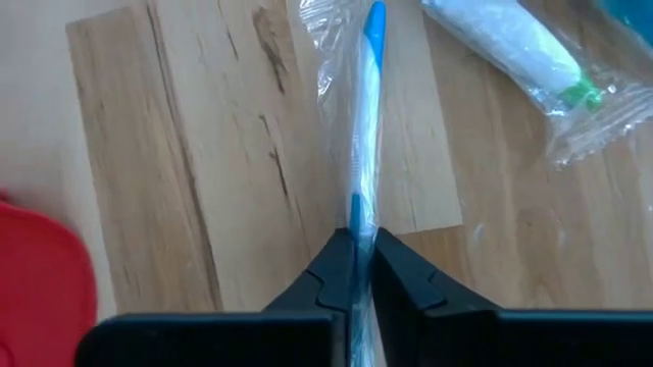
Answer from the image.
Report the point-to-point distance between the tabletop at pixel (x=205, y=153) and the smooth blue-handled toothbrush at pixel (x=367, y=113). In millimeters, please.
58 millimeters

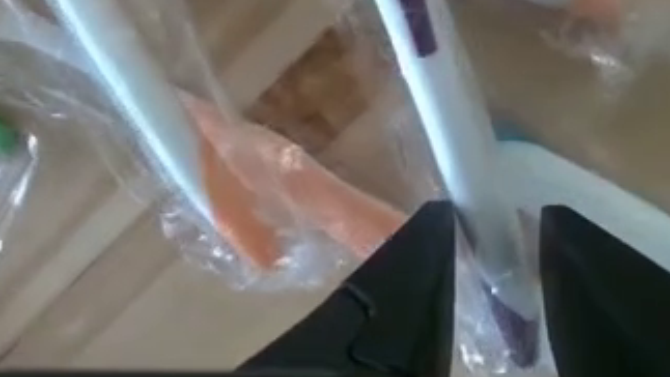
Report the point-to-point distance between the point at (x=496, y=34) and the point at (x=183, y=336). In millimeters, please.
91 millimeters

